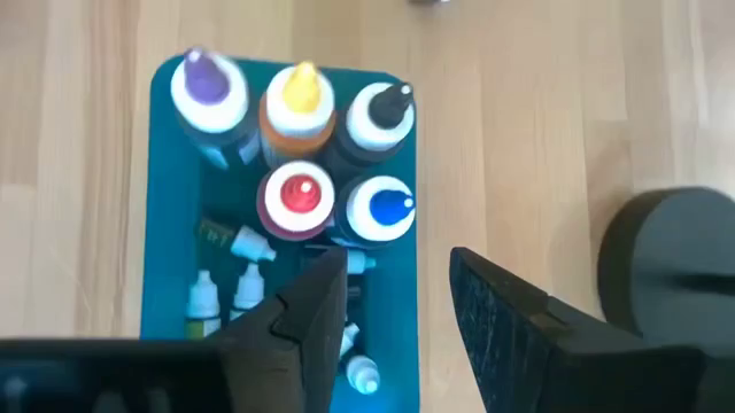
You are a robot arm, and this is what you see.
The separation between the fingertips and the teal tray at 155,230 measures 0.174 m.
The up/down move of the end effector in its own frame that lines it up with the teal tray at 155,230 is 0.035 m down.
